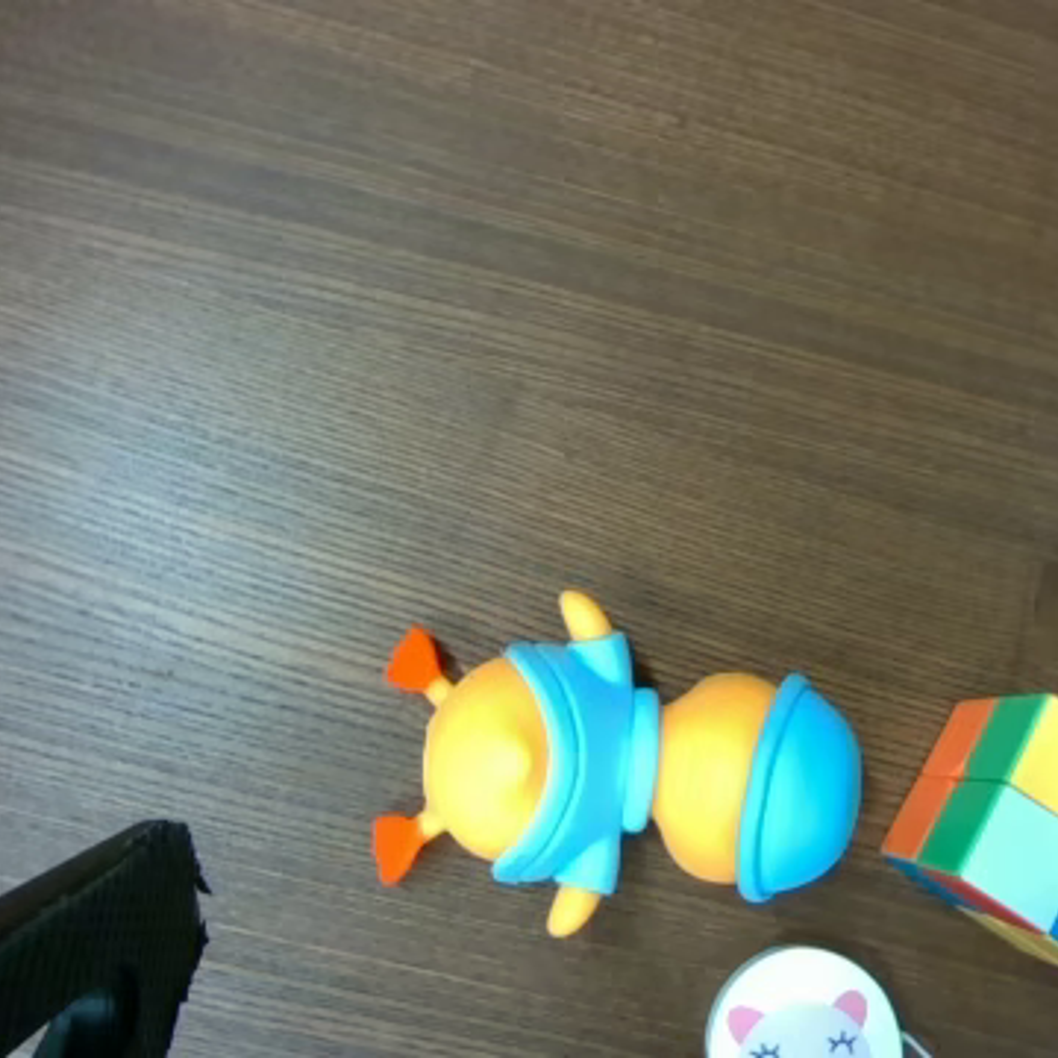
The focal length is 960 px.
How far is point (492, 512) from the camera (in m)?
0.27
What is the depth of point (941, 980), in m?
0.26
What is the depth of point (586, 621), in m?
0.24
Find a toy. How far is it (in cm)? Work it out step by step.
Pixel: (562, 765)
Edges: (431, 722), (840, 849)
Apparent span = sqrt((840 - 431)^2 + (849 - 722)^2) = 428 px
Actual span ≈ 10.0 cm
Distance from the camera = focal length * actual span / apparent span = 960 * 10.0 / 428 = 22.4 cm
